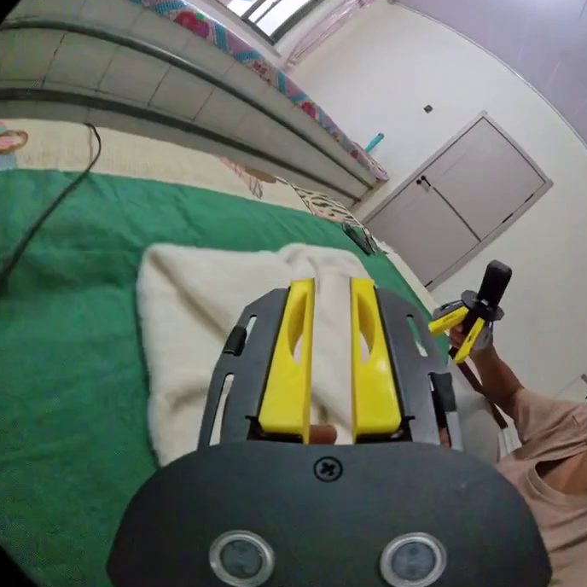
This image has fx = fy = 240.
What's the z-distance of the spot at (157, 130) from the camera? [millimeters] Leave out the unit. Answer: 702
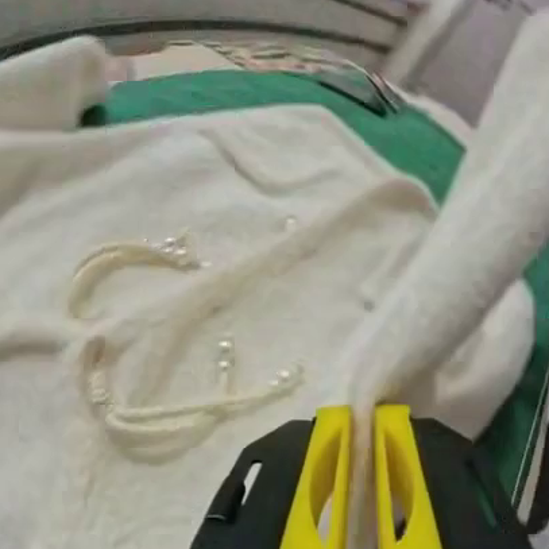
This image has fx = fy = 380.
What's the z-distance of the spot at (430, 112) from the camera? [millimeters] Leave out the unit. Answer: 910
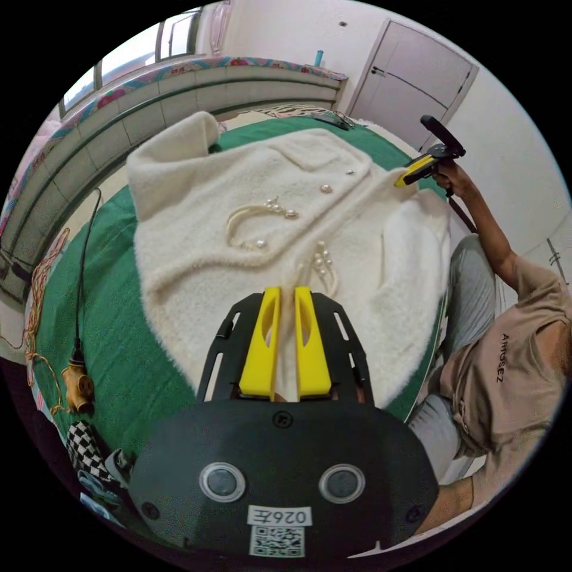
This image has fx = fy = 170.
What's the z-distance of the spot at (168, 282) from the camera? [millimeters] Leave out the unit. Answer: 162
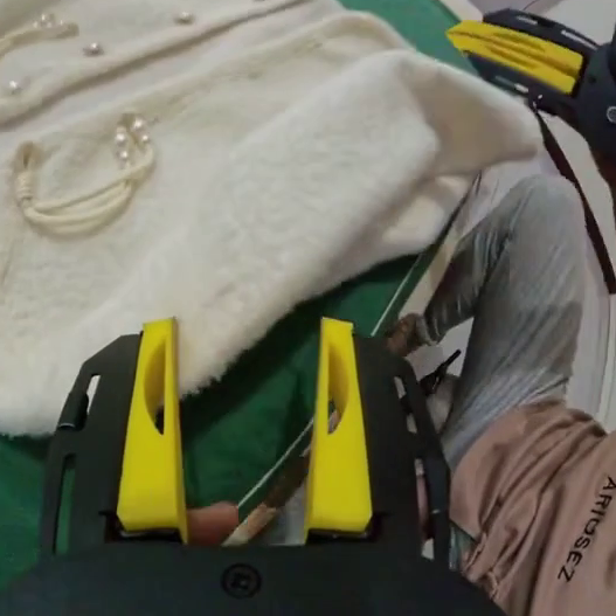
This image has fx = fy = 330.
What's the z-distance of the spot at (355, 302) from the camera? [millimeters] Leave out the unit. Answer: 231
